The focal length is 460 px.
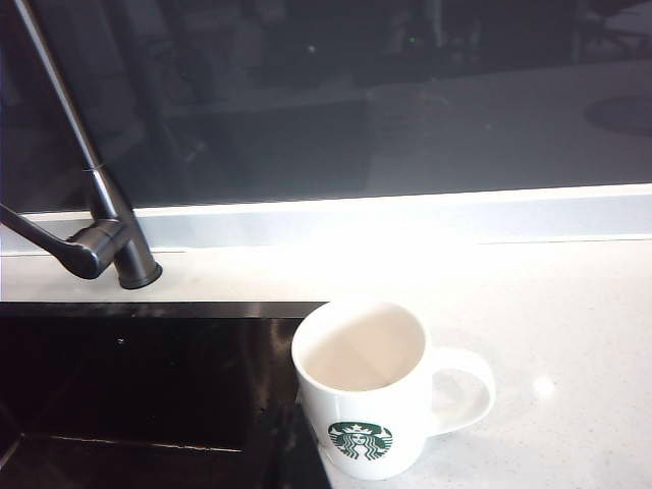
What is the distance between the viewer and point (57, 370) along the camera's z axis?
0.451m

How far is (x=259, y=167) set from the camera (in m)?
0.525

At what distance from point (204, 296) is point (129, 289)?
10.0 centimetres

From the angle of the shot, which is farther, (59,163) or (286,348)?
(59,163)

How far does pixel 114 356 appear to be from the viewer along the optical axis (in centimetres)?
45.4

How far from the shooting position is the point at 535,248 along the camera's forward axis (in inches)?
19.43

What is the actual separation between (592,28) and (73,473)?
558mm

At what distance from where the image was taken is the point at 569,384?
345 millimetres

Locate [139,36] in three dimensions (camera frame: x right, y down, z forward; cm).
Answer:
(-19.1, -20.6, 46.2)

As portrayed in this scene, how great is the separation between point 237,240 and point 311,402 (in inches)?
12.54

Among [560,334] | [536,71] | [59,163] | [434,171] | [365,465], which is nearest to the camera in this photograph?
[365,465]

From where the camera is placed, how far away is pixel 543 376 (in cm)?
35.4

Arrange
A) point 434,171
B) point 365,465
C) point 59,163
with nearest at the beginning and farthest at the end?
point 365,465 → point 434,171 → point 59,163

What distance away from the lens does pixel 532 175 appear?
0.486 meters

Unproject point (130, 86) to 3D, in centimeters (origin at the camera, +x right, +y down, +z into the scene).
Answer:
(-21.3, -16.7, 49.4)

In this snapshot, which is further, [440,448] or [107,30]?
[107,30]

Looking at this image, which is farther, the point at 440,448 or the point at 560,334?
the point at 560,334

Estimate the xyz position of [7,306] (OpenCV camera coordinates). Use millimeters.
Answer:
(-368, 72, 528)

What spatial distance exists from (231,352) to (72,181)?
1.065 ft

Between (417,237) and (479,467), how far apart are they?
0.268m

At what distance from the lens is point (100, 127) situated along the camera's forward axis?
52.7cm

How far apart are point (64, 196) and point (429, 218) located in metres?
0.454

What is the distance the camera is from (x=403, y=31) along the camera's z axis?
428 mm
